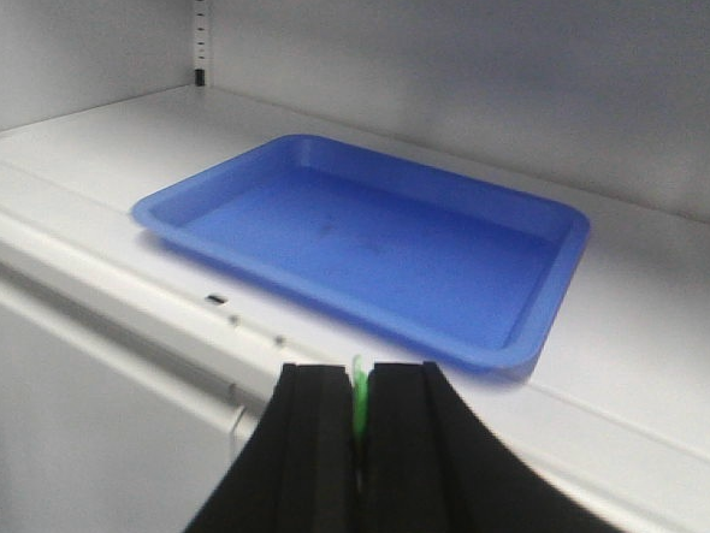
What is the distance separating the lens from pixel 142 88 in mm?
808

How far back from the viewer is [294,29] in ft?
2.52

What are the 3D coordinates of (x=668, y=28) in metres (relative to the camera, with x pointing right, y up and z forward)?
(0.301, 0.229, 0.567)

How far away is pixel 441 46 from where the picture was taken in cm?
68.4

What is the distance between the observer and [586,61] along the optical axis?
2.019 ft

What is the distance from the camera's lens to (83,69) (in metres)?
0.72

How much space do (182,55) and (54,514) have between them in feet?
1.98

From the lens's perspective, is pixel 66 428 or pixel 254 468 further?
pixel 66 428

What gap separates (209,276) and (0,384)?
0.27 metres

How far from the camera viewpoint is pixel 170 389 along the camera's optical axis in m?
0.44

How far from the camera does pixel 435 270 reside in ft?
1.58

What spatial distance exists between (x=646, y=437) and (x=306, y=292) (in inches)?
8.71

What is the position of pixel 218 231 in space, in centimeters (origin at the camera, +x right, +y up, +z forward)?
(-11.5, 3.0, 50.3)

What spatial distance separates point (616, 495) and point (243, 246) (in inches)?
12.47

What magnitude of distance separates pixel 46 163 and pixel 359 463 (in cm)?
61.8

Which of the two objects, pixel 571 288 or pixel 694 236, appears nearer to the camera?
pixel 571 288

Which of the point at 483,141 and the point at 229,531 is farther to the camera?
the point at 483,141

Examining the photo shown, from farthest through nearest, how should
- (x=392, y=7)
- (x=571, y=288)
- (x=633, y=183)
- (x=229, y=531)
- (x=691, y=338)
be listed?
(x=392, y=7) > (x=633, y=183) > (x=571, y=288) > (x=691, y=338) > (x=229, y=531)

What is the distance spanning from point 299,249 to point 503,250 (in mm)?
178

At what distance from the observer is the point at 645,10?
1.872 ft

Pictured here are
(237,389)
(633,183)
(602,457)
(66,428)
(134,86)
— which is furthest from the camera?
(134,86)

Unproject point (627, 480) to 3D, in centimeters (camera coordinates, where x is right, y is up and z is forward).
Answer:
(14.6, -11.5, 32.4)

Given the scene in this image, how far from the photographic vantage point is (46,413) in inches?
21.27
